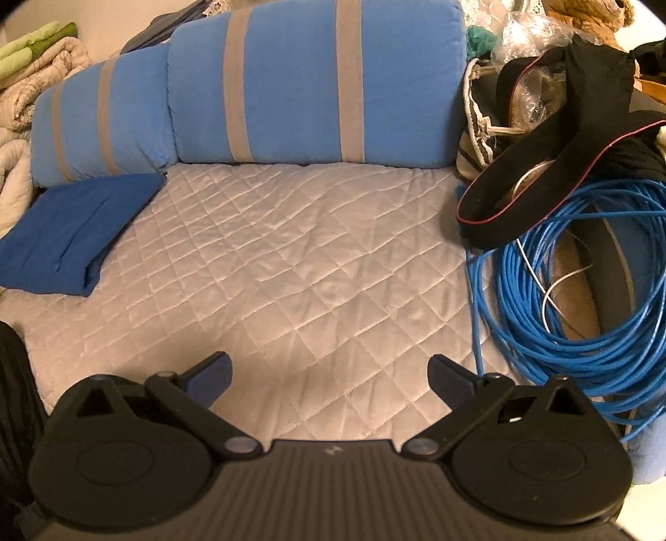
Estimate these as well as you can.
how far the black bag near [562, 154] from the bare quilted cover near [291, 258]
(in m)
0.407m
When you look at this photo, can you tell me which of the two, the spot at [406, 264] or the spot at [218, 233], is positioned farther away from the camera that took it?
the spot at [218, 233]
Where along the depth axis is the bare quilted cover near [291, 258], counting from the camera? (in m)
0.429m
